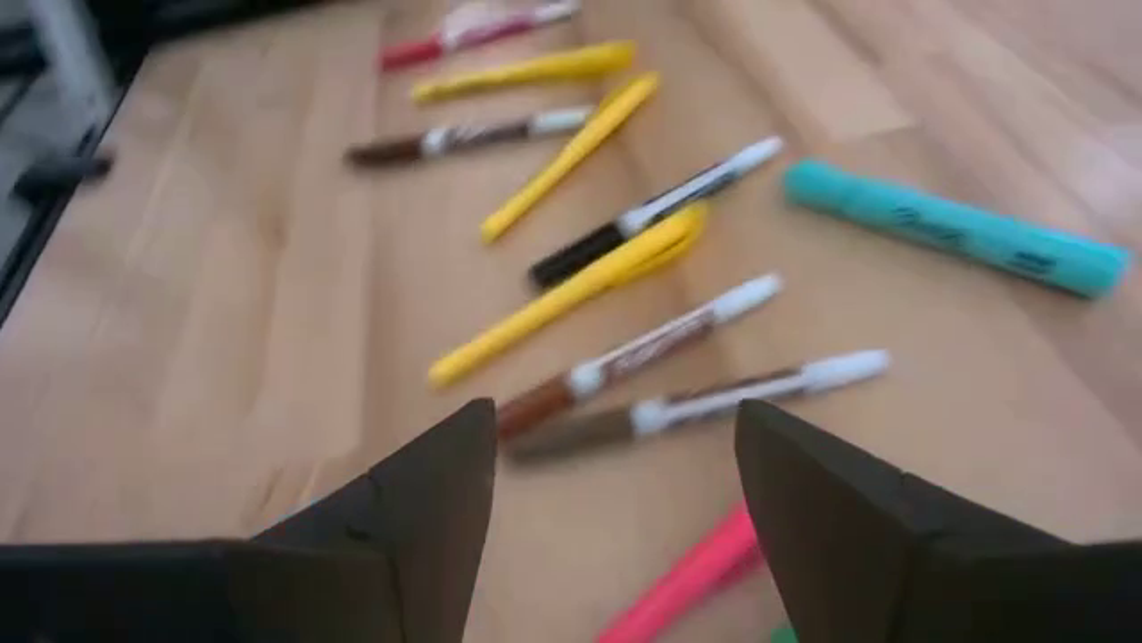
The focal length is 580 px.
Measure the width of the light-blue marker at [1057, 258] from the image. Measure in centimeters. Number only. 1.8
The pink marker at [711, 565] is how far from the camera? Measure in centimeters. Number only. 17.1
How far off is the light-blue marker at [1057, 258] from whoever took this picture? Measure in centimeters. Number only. 20.5
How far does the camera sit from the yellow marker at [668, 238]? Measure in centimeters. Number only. 24.3
